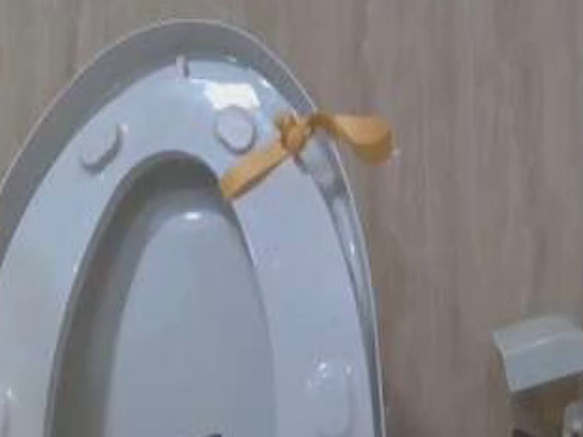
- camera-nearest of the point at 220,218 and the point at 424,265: point at 220,218
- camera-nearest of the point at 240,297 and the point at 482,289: point at 240,297
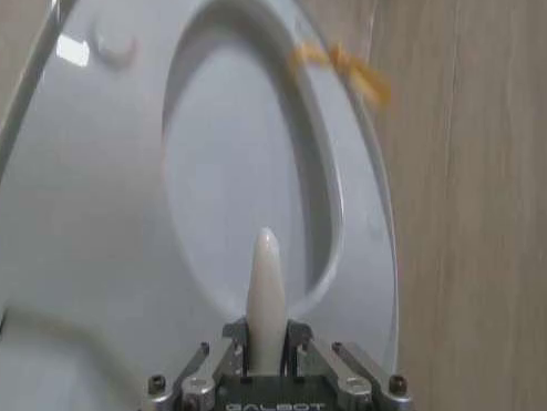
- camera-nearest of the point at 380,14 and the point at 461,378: point at 461,378
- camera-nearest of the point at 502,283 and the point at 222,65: point at 222,65
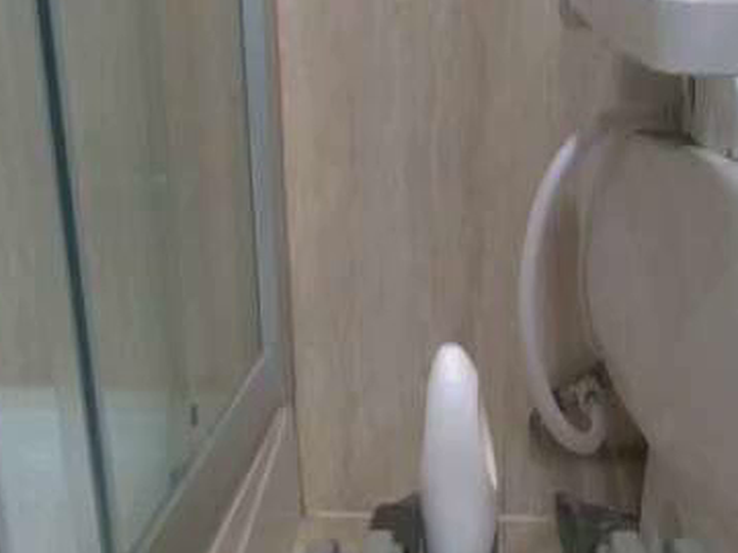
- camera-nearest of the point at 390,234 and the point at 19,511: point at 19,511
